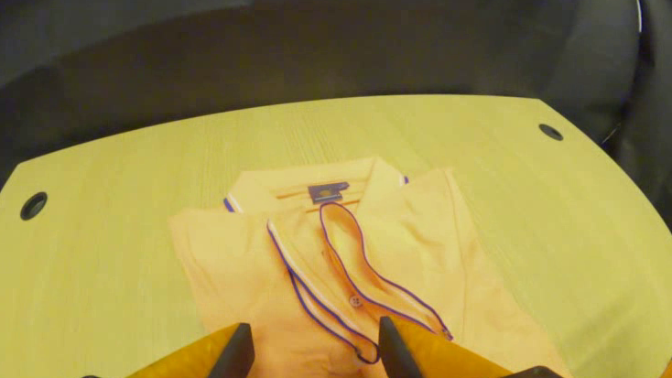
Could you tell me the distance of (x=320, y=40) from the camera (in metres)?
0.380

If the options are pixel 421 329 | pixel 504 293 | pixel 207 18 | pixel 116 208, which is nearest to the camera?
pixel 421 329

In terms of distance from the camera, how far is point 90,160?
0.316 metres

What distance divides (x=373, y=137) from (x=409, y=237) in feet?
0.632

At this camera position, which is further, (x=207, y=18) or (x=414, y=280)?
(x=207, y=18)

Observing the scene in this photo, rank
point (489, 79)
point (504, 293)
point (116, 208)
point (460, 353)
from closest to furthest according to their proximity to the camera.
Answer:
point (460, 353) → point (504, 293) → point (116, 208) → point (489, 79)

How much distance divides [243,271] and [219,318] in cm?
4.5

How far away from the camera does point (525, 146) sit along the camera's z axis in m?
0.405

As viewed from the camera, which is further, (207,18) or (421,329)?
(207,18)

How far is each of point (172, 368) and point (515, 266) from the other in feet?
0.929

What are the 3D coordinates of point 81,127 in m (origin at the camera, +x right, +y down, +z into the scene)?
(-0.419, -0.124, 0.342)

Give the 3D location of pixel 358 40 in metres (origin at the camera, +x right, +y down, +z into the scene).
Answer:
(0.039, -0.257, 0.395)

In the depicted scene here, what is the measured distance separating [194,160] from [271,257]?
0.633ft

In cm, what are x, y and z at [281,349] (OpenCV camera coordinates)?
(-3.3, 11.5, 15.8)

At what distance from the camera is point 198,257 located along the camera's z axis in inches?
7.87

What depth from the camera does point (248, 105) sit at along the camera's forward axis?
1.401ft

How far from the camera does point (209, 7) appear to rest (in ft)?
0.957

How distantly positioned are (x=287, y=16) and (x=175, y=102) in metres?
0.223

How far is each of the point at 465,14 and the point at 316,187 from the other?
436 mm

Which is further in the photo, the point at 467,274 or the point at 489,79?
the point at 489,79

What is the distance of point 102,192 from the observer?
0.271 m

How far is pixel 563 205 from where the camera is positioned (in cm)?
30.5

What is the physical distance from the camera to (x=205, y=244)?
0.208 meters
